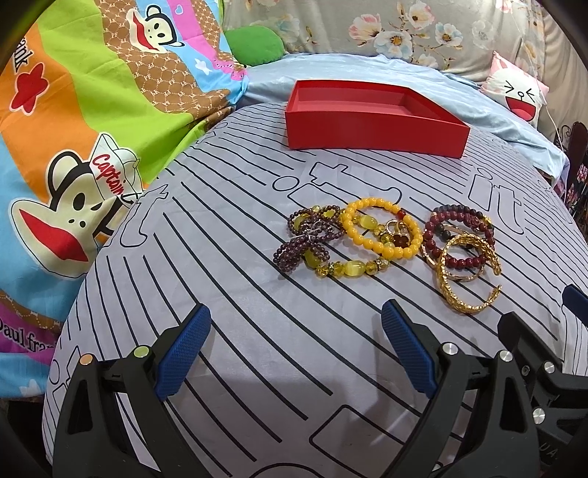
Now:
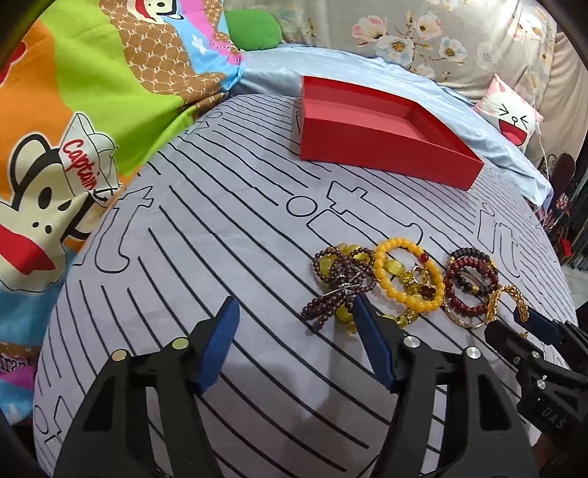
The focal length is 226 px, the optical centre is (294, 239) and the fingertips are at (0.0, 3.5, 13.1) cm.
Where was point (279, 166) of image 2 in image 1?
[271, 157]
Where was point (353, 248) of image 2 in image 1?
[324, 207]
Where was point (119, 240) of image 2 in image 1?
[139, 224]
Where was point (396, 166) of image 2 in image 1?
[381, 143]
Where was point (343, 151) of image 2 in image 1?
[327, 137]
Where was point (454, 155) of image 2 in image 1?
[437, 123]
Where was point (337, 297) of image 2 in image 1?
[300, 240]
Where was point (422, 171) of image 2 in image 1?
[408, 144]
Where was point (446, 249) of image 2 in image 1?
[428, 207]
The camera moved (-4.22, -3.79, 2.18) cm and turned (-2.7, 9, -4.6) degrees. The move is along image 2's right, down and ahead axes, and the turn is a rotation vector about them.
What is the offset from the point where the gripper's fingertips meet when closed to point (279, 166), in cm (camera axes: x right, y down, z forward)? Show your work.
Match in image 1: (271, 157)
Lens distortion: small
Corrected for the turn = (271, 157) rotated by (2.7, -9, 4.6) degrees = (241, 139)
Disparity in x = 241 - 279 = -38 px
Pixels from centre = 241 - 294 = -53 px
Depth = (focal length · move right - pixels from centre · move ahead) / disparity = (226 · (-4.22) - (-53) · 2.18) / (-38) = (-953.72 - (-115.54)) / (-38) = -838.18 / (-38) = 22.1 cm
Right of the camera ≈ -1.4 cm
Down from the camera ≈ -7.3 cm
Offset = (right, down, depth) - fingertips = (-1.4, -7.3, 22.1) - (0.0, 3.5, 13.1) = (-1.4, -10.8, 9.0) cm
Between the fingers? no
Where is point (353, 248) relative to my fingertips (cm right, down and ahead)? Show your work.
Match in image 1: (324, 207)
Lens distortion: small
Corrected for the turn = (324, 207) rotated by (2.7, -9, 4.6) degrees = (291, 197)
Disparity in x = 291 - 353 = -62 px
Pixels from centre = 291 - 294 = -3 px
Depth = (focal length · move right - pixels from centre · move ahead) / disparity = (226 · (-4.22) - (-3) · 2.18) / (-62) = (-953.72 - (-6.54)) / (-62) = -947.18 / (-62) = 15.3 cm
Right of the camera = (x - centre x) · depth / focal length = (353 - 294) · 15.3 / 226 = 4.0 cm
Down from the camera = (y - centre y) · depth / focal length = (248 - 239) · 15.3 / 226 = 0.6 cm
Offset = (right, down, depth) - fingertips = (4.0, 0.6, 15.3) - (0.0, 3.5, 13.1) = (4.0, -2.9, 2.2) cm
Between the fingers? no
